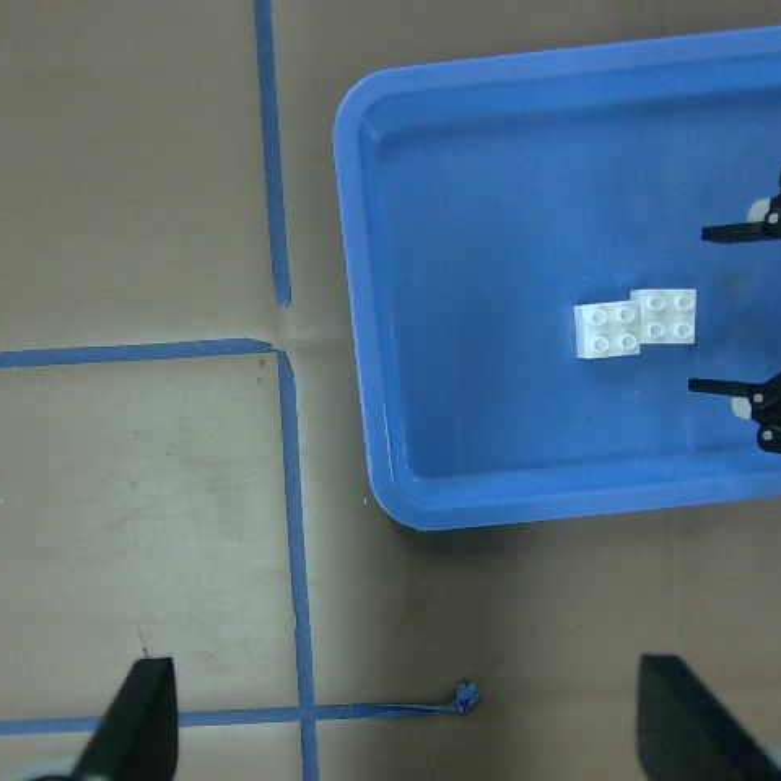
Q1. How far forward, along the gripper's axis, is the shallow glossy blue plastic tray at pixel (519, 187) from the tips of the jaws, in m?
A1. Looks like 0.316 m.

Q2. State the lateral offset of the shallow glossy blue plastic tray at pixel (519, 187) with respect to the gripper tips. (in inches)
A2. Something like 3.4 in right.

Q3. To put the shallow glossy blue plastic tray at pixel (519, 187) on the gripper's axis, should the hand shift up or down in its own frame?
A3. Move up.

